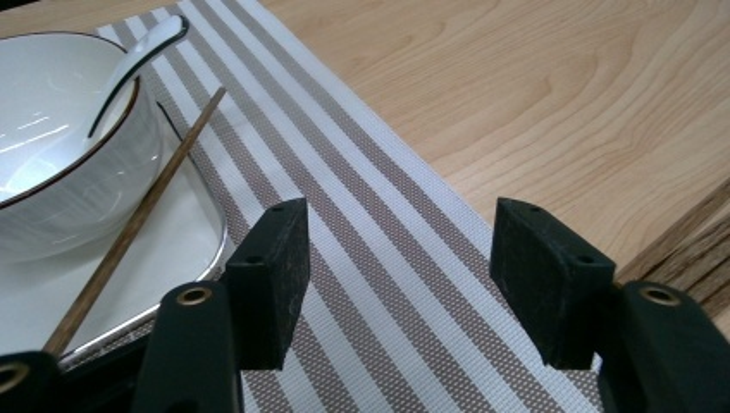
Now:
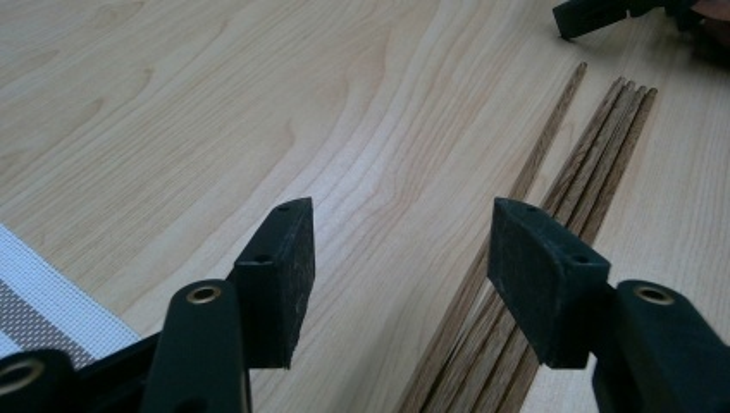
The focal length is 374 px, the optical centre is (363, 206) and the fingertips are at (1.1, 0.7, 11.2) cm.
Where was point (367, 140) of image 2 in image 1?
[611, 102]
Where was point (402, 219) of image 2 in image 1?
[634, 162]
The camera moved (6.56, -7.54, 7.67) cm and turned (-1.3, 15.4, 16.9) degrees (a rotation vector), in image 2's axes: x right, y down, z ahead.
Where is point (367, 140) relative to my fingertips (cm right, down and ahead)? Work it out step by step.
In image 1: (611, 102)
Lens distortion: small
With the camera's turn undone = (611, 102) rotated by (1.3, -15.4, -16.9) degrees = (452, 58)
Parallax in x = 452 - 367 = 85 px
Pixels from centre = 452 - 363 = 89 px
Depth = (focal length * move right - pixels from centre * move ahead) / parallax = (374 * 6.56 - 89 * 7.67) / 85 = (2453.44 - 682.63) / 85 = 1770.81 / 85 = 20.8 cm
Right of the camera = (x - centre x) * depth / focal length = (367 - 363) * 20.8 / 374 = 0.2 cm
Down from the camera = (y - centre y) * depth / focal length = (140 - 206) * 20.8 / 374 = -3.7 cm
Offset = (right, down, depth) - fingertips = (0.2, -3.7, 20.8) - (1.1, 0.7, 11.2) = (-0.9, -4.4, 9.6) cm
Would the fingertips close on that exact spot? no
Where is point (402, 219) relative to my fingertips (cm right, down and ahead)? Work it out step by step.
In image 1: (634, 162)
Lens distortion: small
With the camera's turn undone = (634, 162) rotated by (1.3, -15.4, -16.9) degrees = (484, 106)
Parallax in y = 106 - 219 = -113 px
Pixels from centre = 106 - 206 = -100 px
Depth = (focal length * move down - pixels from centre * move ahead) / parallax = (374 * (-7.54) - (-100) * 7.67) / (-113) = (-2819.96 - (-767)) / (-113) = -2052.96 / (-113) = 18.2 cm
Right of the camera = (x - centre x) * depth / focal length = (402 - 363) * 18.2 / 374 = 1.9 cm
Down from the camera = (y - centre y) * depth / focal length = (219 - 206) * 18.2 / 374 = 0.6 cm
Offset = (right, down, depth) - fingertips = (1.9, 0.6, 18.2) - (1.1, 0.7, 11.2) = (0.8, -0.1, 7.0) cm
Would the fingertips close on that exact spot? no
